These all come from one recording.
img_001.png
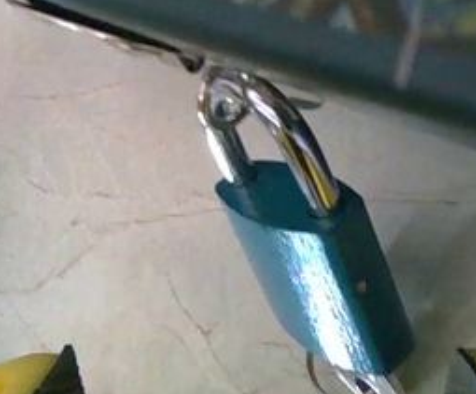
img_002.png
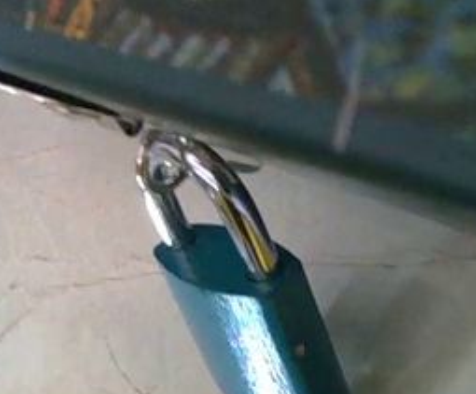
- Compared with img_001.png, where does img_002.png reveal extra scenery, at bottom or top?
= top
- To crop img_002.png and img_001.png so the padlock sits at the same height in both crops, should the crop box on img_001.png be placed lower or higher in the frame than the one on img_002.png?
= higher
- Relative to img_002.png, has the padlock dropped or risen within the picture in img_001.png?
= risen
